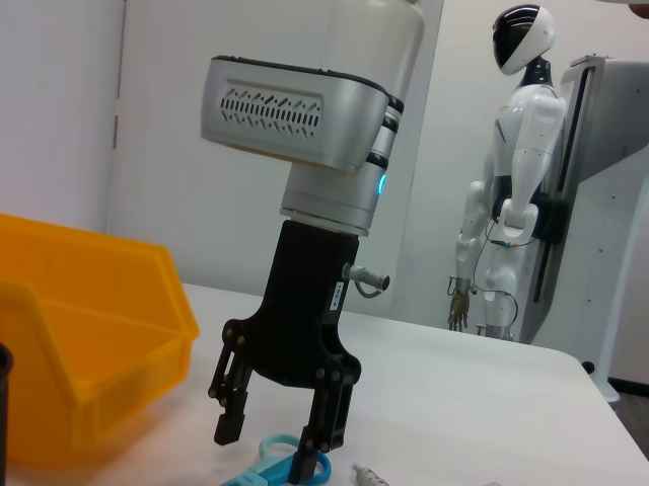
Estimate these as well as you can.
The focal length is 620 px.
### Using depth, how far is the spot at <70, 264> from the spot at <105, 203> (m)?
0.375 metres

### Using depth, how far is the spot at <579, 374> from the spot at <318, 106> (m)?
0.505 metres

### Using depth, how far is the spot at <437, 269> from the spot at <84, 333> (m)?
2.165 metres

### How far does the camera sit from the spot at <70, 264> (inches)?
19.1 inches

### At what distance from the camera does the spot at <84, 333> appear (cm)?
48.6 centimetres

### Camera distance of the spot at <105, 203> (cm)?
84.1 centimetres

